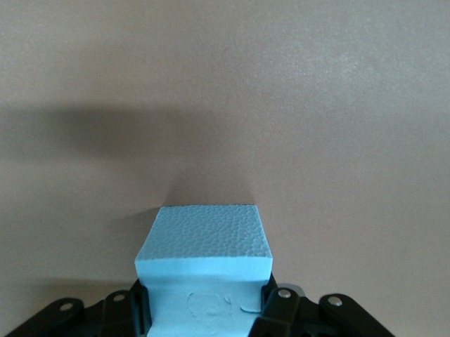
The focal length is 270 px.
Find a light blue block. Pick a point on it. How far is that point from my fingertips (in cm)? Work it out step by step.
Where the fingertips would meet: pixel (208, 268), depth ≈ 16.4 cm
Light blue block: pixel (204, 261), depth ≈ 11.2 cm
Ahead = object depth - fingertip depth = 11.2 - 16.4 = -5.2 cm
Right of the fingertips ≈ 0.2 cm
Down from the fingertips ≈ -2.2 cm
Total distance = √(ahead² + right² + down²) = √((-5.2)² + 0.2² + (-2.2)²) = 5.6 cm
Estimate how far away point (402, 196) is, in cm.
17.4
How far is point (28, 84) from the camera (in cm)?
14.8
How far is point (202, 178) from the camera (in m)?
0.165
